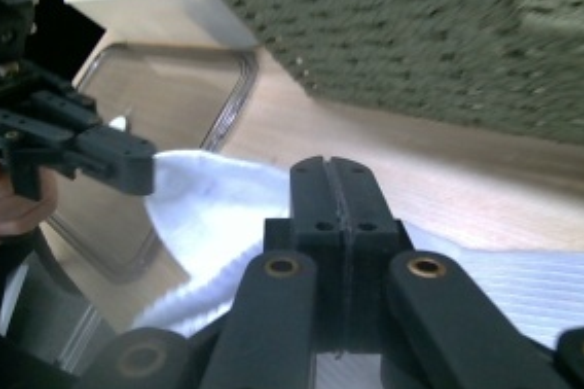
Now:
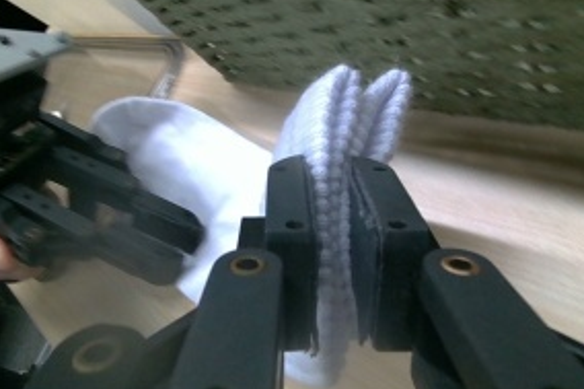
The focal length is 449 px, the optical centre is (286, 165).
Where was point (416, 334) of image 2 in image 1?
on the gripper
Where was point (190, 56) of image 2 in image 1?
[267, 70]
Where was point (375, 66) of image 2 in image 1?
[486, 94]
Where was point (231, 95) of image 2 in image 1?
[312, 111]
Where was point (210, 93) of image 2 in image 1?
[289, 107]
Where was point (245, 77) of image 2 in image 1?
[332, 94]
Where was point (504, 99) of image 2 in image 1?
out of view
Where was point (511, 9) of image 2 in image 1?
out of view
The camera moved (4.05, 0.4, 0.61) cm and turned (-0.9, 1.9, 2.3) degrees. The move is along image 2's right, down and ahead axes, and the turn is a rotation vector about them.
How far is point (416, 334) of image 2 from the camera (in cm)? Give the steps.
Same point in image 1: it moves with the camera, so can't triangulate
Depth ≈ 7.5 cm
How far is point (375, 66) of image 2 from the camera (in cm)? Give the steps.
Same point in image 1: (486, 94)
Lens distortion: small
With the camera's turn undone = (486, 94) rotated by (0.9, -1.9, -2.3) degrees = (466, 80)
Shift in x = 466 - 375 = 91 px
Pixels from centre = 466 - 286 = 180 px
Depth = (focal length * move right - pixels from centre * move ahead) / shift = (449 * 4.05 - 180 * 0.61) / 91 = (1818.45 - 109.8) / 91 = 1708.65 / 91 = 18.8 cm
